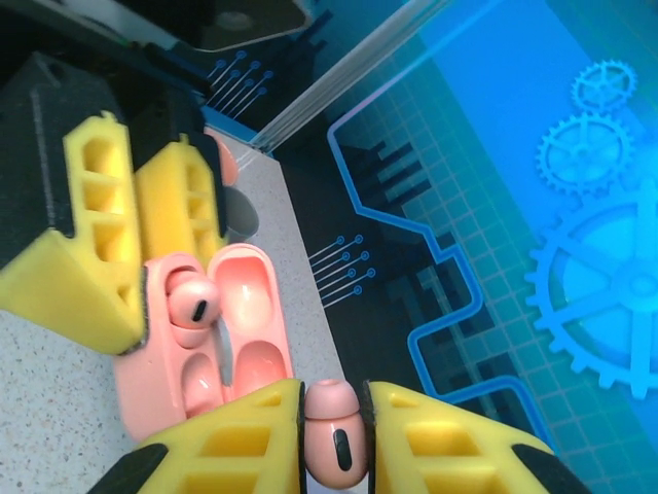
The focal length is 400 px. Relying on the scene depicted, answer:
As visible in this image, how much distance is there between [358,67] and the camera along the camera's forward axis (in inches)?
33.46

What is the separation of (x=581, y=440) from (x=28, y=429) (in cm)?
64.4

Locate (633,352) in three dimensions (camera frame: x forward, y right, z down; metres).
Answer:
(0.527, 0.401, 0.134)

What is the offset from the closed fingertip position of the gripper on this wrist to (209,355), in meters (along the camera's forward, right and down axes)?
(0.031, -0.039, -0.002)

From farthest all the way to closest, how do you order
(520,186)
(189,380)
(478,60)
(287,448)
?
(478,60), (520,186), (189,380), (287,448)

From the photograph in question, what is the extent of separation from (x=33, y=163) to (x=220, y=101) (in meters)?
0.826

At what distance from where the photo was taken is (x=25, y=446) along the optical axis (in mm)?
344

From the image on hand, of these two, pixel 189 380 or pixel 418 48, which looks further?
pixel 418 48

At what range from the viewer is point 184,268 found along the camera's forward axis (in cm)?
12.5

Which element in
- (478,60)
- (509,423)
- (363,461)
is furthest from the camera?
(478,60)

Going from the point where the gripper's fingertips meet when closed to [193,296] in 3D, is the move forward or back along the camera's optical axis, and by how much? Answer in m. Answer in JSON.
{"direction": "forward", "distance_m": 0.021}

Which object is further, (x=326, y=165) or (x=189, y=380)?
(x=326, y=165)

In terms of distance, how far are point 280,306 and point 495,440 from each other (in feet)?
0.258

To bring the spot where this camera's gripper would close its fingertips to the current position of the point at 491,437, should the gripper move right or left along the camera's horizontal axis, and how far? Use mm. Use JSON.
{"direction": "right", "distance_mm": 24}

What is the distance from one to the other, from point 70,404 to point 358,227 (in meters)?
0.554

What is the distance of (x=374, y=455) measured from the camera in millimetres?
71

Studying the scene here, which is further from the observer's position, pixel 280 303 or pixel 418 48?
pixel 418 48

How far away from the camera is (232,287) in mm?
130

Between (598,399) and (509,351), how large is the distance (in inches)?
4.93

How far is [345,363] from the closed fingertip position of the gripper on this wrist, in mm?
694

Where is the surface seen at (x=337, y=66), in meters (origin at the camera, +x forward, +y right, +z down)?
(0.847, 0.015, -0.390)

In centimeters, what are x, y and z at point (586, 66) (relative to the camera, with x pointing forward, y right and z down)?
(61.8, 39.8, -28.7)

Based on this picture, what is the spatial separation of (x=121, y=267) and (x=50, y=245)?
0.018 m

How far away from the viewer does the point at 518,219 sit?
63.6cm

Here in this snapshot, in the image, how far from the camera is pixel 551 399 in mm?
569

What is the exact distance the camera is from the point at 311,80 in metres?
0.874

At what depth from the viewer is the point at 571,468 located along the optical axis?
1.777ft
